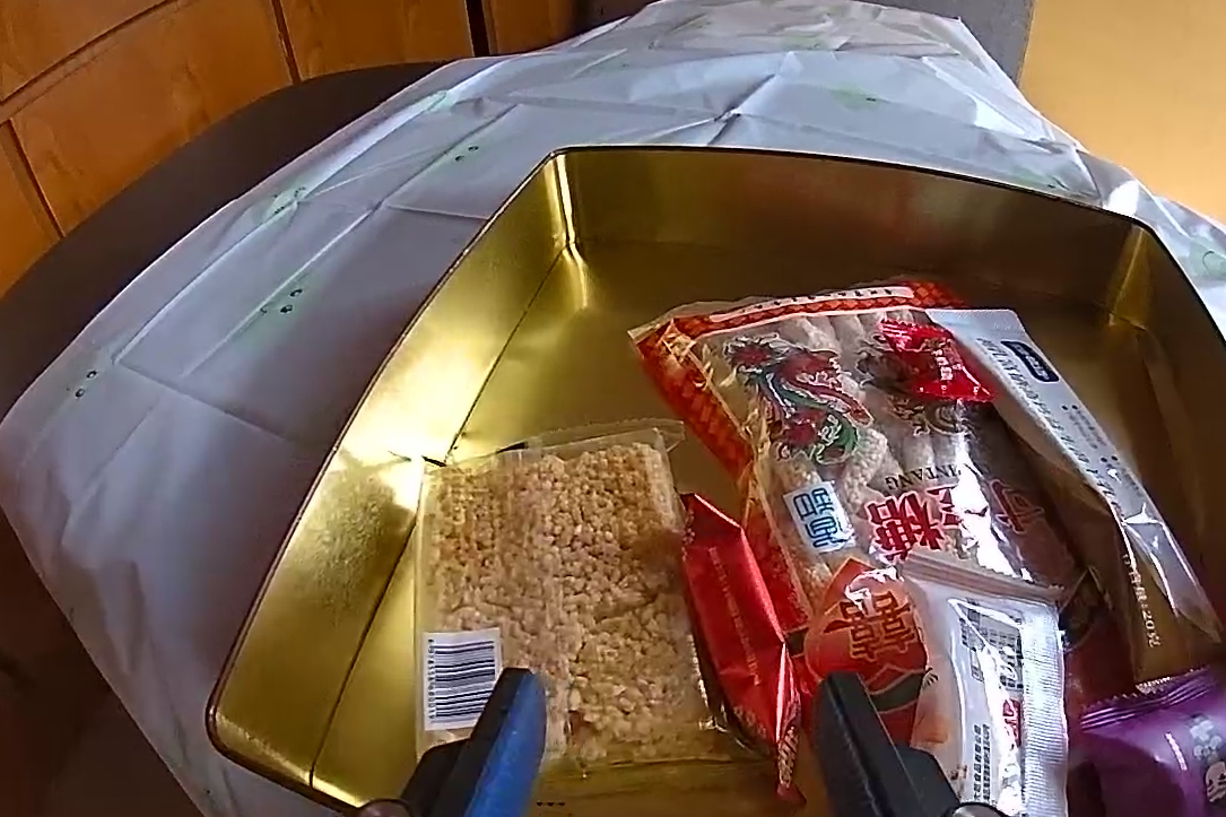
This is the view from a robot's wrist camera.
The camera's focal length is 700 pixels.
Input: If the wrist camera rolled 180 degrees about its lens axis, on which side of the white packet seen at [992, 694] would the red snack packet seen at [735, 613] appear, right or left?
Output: right
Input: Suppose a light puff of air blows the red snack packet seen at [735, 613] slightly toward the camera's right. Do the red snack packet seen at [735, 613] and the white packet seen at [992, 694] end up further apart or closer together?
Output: closer together
